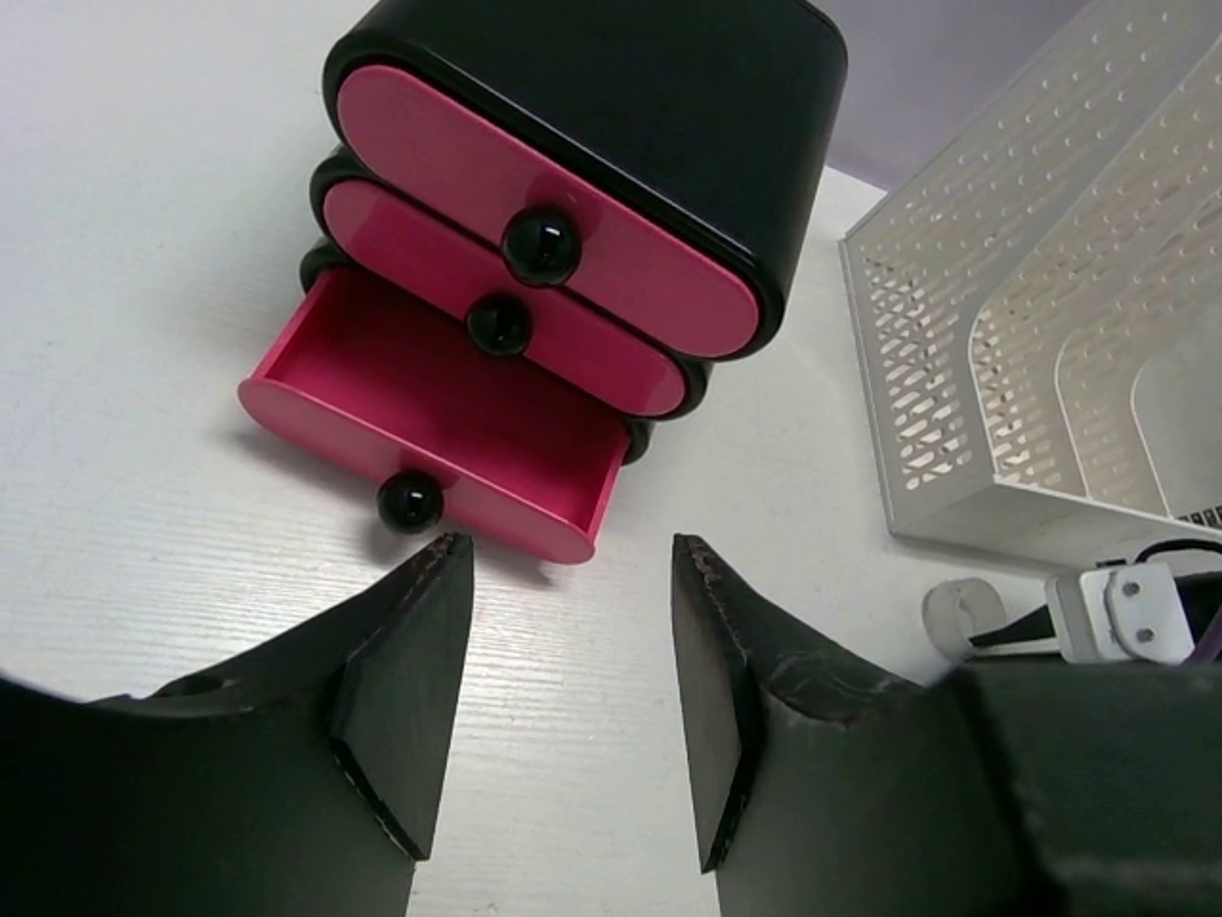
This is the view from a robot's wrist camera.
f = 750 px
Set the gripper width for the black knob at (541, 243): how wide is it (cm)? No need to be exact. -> Around 3 centimeters across.
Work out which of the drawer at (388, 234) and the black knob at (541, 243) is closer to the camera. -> It's the black knob.
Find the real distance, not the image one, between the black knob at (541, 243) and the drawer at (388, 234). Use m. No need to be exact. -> Best guess: 0.09 meters.
